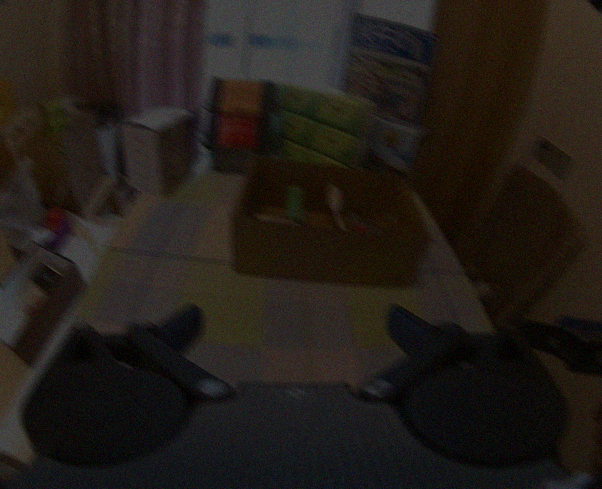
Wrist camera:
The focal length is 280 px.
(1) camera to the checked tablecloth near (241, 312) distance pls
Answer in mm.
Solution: Approximately 443 mm
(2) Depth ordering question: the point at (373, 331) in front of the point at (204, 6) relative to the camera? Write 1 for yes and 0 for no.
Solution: 1
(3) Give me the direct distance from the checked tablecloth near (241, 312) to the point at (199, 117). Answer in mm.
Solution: Approximately 548 mm
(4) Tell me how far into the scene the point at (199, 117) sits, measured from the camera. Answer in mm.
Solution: Approximately 692 mm
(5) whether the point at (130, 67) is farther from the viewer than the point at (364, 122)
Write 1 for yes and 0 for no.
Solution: 1
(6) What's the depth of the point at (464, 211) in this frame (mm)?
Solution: Approximately 1066 mm
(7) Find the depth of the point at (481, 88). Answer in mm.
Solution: Approximately 702 mm
